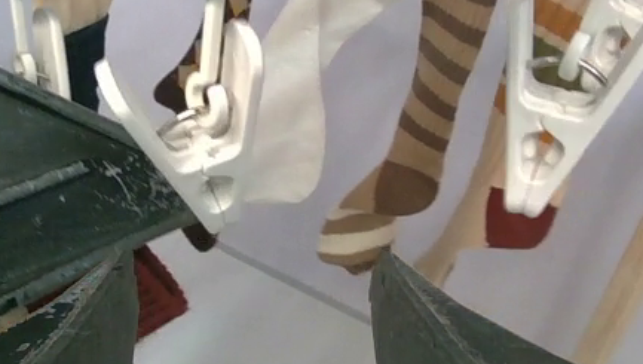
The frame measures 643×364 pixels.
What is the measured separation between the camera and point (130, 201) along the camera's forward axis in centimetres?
15.6

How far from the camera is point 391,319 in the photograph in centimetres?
12.5

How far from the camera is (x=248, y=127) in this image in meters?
0.168

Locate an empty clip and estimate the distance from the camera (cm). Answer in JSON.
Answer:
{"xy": [208, 147], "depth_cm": 16.7}

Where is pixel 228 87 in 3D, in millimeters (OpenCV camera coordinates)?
(-25, -25, 168)

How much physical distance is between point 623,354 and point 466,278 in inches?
6.62

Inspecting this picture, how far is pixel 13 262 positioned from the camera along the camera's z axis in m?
0.143

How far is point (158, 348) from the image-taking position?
678mm

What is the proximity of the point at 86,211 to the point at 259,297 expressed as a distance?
2.125ft

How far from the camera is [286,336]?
734mm

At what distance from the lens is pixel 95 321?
4.05 inches

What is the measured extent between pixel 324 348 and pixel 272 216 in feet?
0.615

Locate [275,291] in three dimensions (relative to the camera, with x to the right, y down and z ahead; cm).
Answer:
(-5.9, 13.7, 79.8)

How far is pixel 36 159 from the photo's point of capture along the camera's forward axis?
14.5cm

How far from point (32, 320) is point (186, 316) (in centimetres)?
65.2
